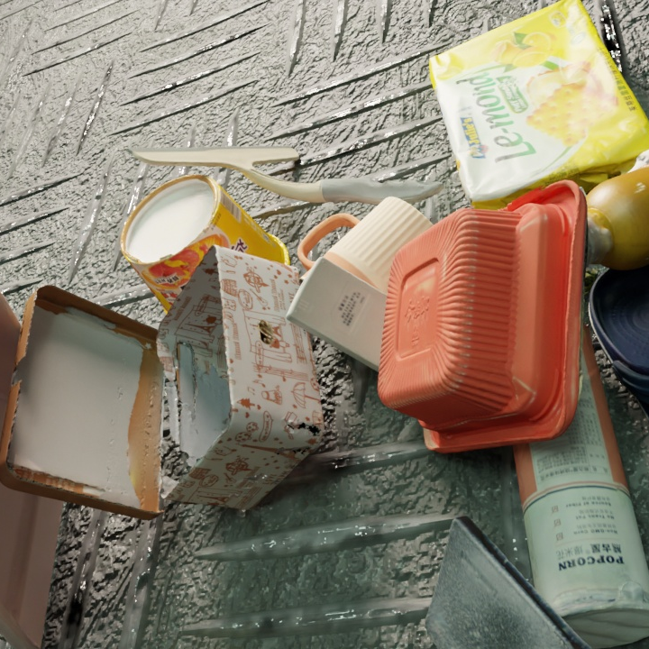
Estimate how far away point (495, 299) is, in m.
0.514
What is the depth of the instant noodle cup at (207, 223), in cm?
79.3
